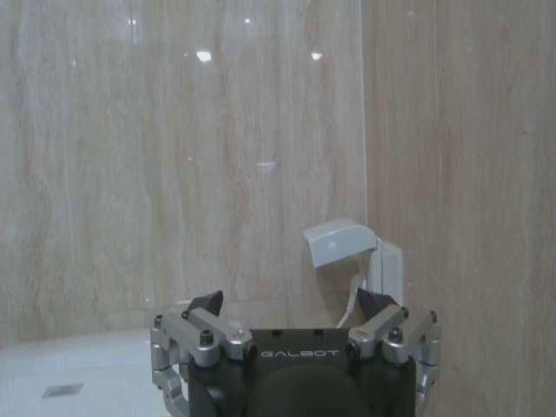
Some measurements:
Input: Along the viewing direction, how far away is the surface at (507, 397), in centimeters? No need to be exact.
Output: approximately 27 cm
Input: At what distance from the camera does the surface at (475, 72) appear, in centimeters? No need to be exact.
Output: approximately 31 cm
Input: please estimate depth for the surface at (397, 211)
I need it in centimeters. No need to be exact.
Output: approximately 48 cm
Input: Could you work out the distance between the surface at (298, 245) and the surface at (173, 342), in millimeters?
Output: approximately 428 mm
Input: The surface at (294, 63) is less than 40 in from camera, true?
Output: yes
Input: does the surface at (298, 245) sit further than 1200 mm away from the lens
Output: no
